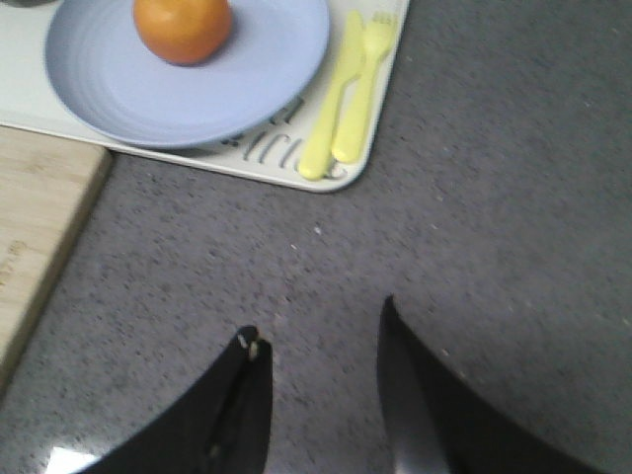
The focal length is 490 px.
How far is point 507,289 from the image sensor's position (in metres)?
0.332

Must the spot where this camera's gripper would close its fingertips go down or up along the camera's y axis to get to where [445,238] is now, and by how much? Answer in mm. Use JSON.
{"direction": "up", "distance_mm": 23}

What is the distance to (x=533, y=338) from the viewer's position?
318 mm

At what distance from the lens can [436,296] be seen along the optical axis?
33.0 cm

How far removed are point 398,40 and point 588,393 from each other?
303mm

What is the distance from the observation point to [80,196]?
0.358 metres

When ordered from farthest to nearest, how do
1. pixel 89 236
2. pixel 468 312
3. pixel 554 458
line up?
1. pixel 89 236
2. pixel 468 312
3. pixel 554 458

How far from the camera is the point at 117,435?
0.991 ft

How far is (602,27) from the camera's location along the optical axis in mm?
425

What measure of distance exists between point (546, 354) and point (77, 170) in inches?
13.84

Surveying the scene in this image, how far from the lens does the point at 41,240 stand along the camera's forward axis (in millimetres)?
345

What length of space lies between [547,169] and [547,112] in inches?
2.10

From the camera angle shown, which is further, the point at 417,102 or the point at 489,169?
the point at 417,102

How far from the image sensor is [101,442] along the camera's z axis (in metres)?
0.302

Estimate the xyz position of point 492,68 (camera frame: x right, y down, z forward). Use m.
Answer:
(0.150, -0.131, 0.410)

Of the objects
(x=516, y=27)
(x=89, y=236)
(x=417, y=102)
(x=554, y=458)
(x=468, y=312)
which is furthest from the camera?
(x=516, y=27)

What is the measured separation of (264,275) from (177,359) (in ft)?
0.256

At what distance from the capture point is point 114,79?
411mm

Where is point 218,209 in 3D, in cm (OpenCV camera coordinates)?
(-7.0, -1.2, 36.0)

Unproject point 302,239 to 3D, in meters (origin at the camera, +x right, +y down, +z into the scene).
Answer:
(-0.007, 0.010, 0.347)

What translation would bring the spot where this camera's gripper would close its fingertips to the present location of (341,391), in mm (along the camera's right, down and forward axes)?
(15, 72, 189)

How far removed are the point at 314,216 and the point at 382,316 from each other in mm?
89

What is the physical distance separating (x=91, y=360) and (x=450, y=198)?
0.273 meters

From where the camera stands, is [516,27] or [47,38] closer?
[47,38]

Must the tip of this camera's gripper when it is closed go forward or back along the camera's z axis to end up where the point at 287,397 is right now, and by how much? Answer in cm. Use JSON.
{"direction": "forward", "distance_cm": 18.8}

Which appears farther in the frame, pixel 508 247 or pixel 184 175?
pixel 184 175

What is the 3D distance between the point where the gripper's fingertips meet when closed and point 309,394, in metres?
0.203
